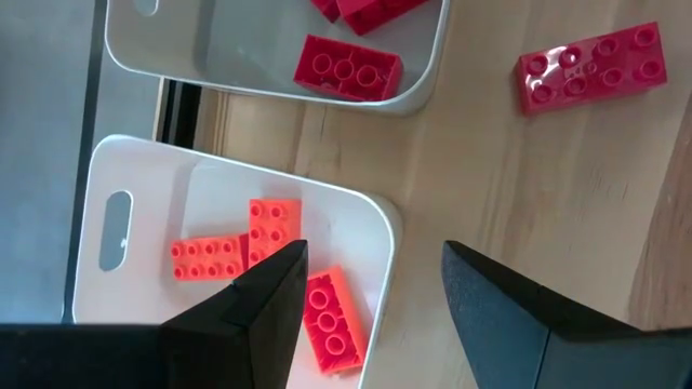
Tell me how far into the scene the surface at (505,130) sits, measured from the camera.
Close to 212 mm.

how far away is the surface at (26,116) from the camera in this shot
Looks like 1601 mm.

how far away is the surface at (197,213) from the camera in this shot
It's about 280 mm away.

